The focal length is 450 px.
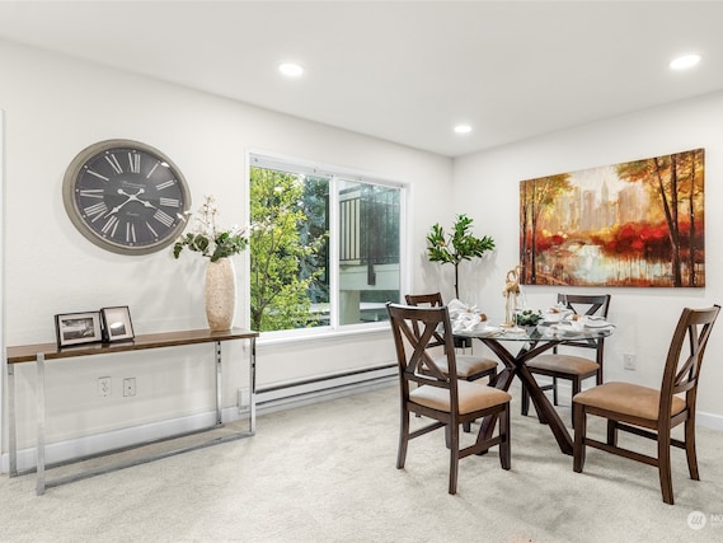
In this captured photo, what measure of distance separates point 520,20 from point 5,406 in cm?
361

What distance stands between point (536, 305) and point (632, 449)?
172cm

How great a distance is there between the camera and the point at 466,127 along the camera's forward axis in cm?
416

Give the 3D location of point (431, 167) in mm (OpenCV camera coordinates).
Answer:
(797, -1185, 5060)

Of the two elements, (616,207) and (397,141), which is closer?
(616,207)

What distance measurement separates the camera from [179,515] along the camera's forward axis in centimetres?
217

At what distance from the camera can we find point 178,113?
3294 millimetres

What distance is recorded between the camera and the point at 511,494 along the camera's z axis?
2319 mm

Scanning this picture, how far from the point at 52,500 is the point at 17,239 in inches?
58.0

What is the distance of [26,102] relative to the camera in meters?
2.73

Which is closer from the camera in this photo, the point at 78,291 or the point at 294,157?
the point at 78,291

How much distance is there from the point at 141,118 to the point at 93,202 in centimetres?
68

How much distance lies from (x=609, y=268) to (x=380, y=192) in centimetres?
231

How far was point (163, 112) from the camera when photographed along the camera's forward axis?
323 centimetres

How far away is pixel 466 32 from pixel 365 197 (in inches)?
89.4

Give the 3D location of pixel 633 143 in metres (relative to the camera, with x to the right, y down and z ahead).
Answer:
(2.30, -1.09, 3.71)

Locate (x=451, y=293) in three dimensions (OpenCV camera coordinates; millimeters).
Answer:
(1058, 251, 5201)

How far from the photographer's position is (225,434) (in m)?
3.23

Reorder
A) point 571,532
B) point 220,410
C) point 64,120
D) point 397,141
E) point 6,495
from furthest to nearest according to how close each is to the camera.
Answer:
1. point 397,141
2. point 220,410
3. point 64,120
4. point 6,495
5. point 571,532

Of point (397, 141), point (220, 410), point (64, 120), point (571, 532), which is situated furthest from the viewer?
point (397, 141)

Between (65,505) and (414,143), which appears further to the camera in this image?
(414,143)

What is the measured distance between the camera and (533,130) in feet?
13.8

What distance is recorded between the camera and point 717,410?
3272 millimetres
